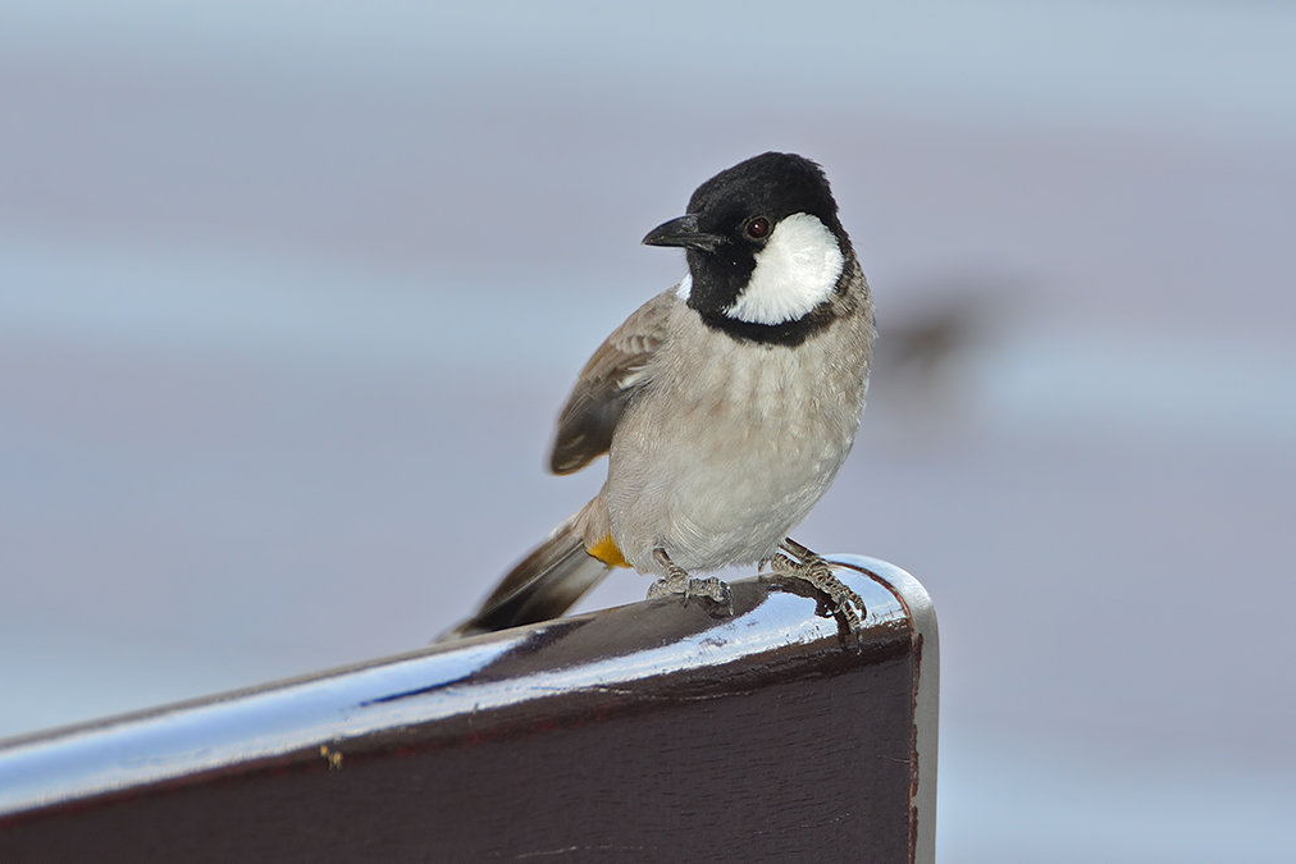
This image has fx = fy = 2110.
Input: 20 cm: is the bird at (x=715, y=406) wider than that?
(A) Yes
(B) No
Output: (B) No
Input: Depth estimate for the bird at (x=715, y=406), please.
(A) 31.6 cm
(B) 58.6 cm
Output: (B) 58.6 cm
